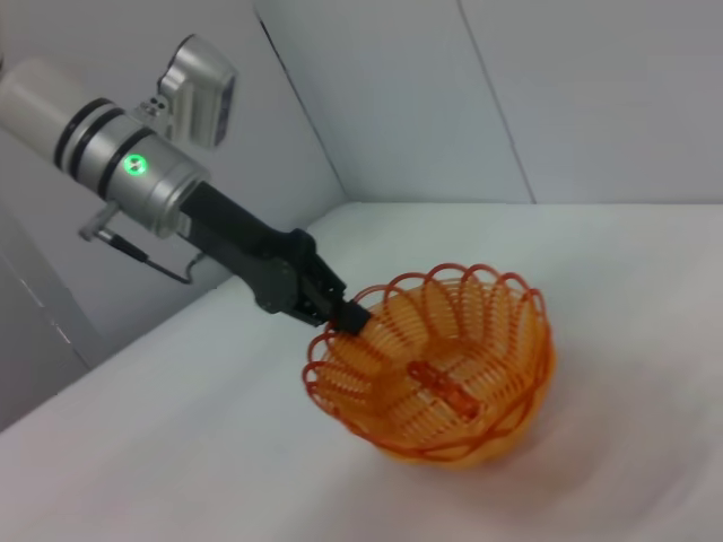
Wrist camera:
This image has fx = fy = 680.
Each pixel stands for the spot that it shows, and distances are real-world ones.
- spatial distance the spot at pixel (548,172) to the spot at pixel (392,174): 27cm
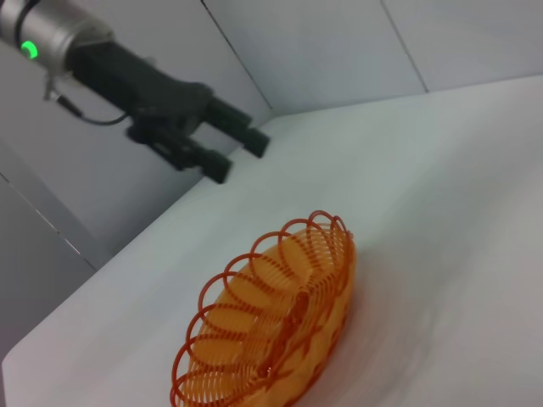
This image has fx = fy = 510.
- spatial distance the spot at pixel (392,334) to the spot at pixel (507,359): 8cm
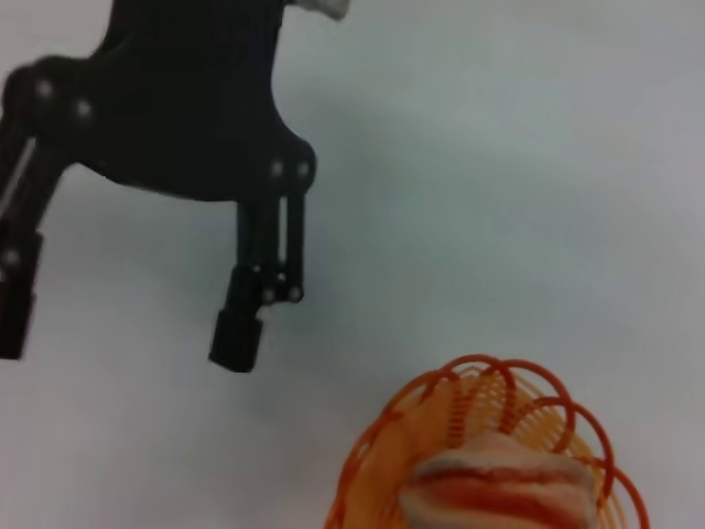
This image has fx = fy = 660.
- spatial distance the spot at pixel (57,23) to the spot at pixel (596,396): 32cm
